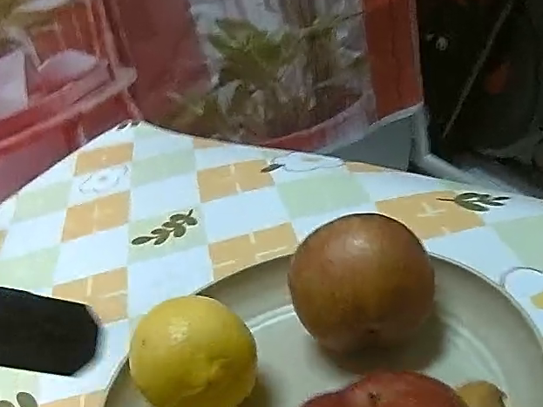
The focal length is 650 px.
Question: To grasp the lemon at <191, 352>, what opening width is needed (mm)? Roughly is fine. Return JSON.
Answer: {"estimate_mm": 55}

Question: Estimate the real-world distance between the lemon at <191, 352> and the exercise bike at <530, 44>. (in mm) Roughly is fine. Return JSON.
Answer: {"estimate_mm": 939}

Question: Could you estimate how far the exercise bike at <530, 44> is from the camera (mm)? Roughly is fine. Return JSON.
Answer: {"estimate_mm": 985}

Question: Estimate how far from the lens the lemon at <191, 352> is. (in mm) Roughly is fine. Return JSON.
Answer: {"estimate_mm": 256}

